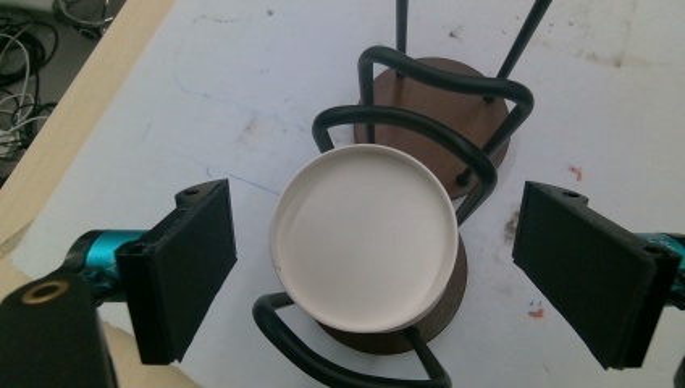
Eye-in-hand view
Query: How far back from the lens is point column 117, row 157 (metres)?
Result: approx. 0.279 m
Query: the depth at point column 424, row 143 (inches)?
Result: approx. 9.5 in
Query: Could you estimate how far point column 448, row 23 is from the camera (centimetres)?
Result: approx. 27.7 cm
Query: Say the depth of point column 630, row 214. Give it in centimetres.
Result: approx. 22.4 cm
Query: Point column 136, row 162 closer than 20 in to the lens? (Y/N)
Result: Y
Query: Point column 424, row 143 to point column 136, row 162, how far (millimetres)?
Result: approx. 222 mm
